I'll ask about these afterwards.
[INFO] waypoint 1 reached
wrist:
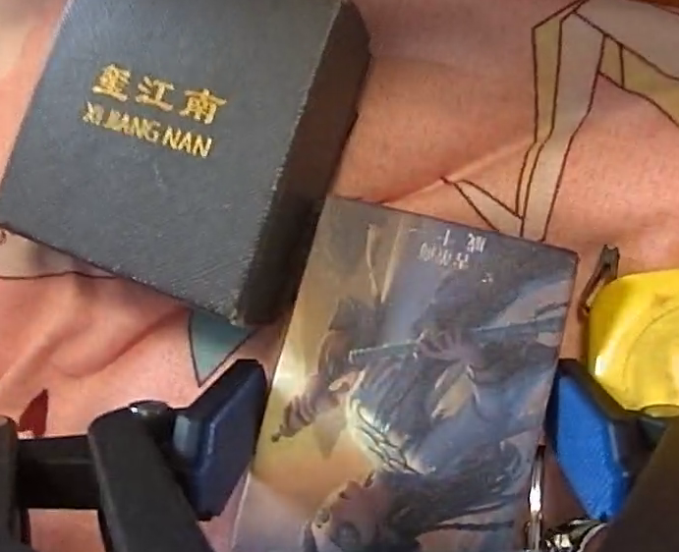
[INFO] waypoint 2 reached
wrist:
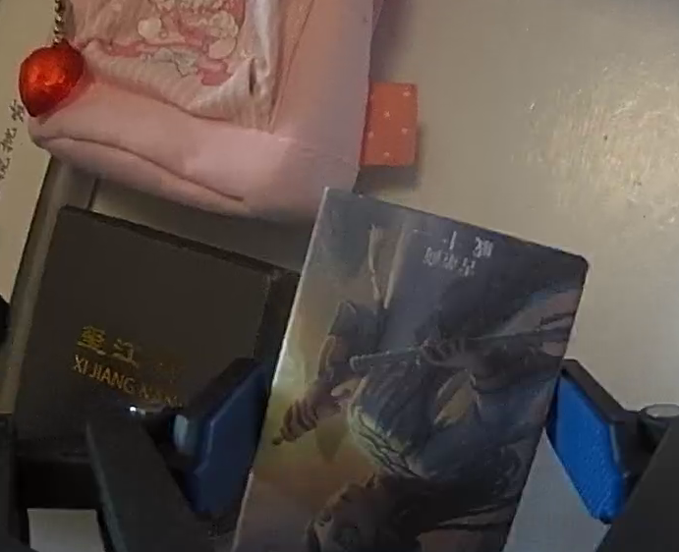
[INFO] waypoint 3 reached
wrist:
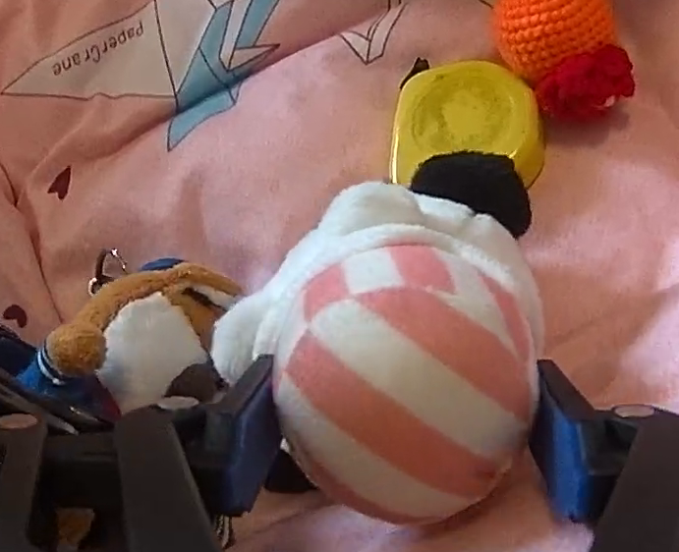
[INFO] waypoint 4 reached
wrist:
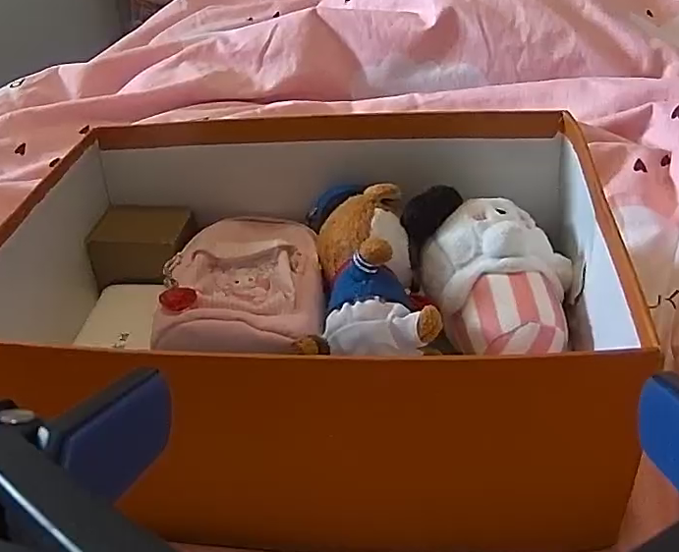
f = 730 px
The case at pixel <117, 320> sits 42 cm from the camera.
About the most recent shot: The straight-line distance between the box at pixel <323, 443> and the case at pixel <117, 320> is 20 cm.
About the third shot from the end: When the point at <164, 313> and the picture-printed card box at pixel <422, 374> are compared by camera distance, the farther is the point at <164, 313>.
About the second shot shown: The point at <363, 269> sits 14 cm from the camera.
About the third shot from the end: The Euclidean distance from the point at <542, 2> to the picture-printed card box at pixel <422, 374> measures 13 cm.
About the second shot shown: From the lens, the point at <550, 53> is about 20 cm away.
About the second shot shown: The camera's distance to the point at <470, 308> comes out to 13 cm.
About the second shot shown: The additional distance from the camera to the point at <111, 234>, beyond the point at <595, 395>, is 8 cm.
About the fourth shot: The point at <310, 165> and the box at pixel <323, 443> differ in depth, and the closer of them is the box at pixel <323, 443>.
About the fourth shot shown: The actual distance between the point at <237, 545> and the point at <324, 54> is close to 54 cm.
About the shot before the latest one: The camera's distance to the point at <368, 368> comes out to 11 cm.
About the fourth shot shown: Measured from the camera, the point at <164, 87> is 70 cm away.
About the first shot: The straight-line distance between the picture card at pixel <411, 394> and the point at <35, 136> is 11 cm.
